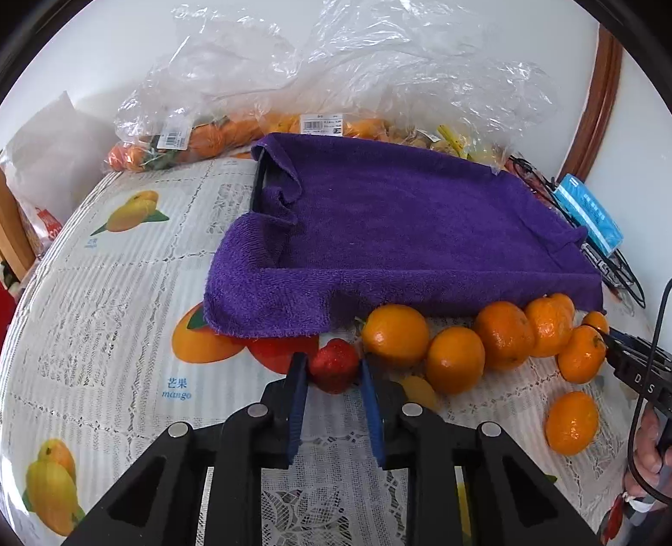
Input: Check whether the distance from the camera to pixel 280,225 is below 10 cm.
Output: No
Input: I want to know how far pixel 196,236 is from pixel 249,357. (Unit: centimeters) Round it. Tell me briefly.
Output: Measured in 3D, the distance from pixel 196,236 to pixel 249,357 is 11 cm.
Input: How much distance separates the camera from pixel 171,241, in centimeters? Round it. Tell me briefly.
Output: The distance between the lens and pixel 171,241 is 17 cm.
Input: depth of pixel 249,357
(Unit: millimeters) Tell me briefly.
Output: The distance from the camera to pixel 249,357 is 122 mm.
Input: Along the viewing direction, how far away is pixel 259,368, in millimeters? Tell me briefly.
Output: From the lens, pixel 259,368 is about 119 mm away.
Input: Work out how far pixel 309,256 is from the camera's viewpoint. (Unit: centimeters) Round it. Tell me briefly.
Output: The depth of pixel 309,256 is 17 cm.
